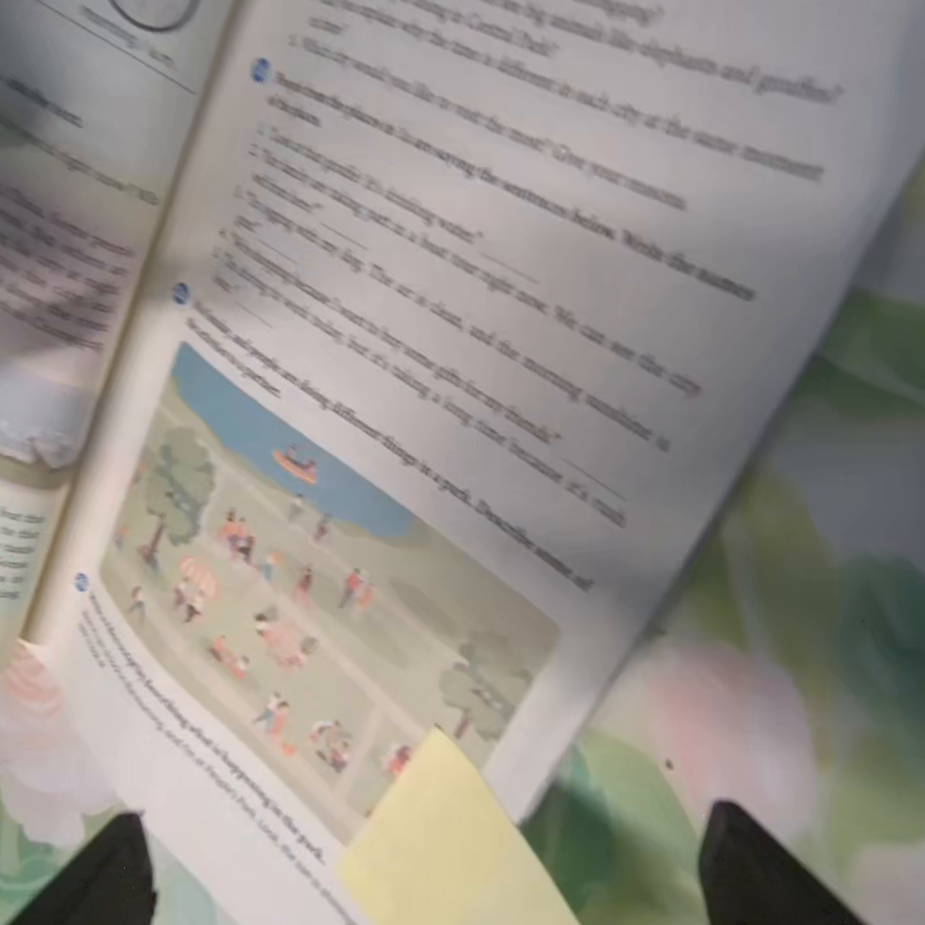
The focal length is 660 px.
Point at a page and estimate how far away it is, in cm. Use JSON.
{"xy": [585, 84], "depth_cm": 15.2}
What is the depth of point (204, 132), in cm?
19.7
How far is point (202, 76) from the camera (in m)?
0.193
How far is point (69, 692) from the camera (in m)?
0.239
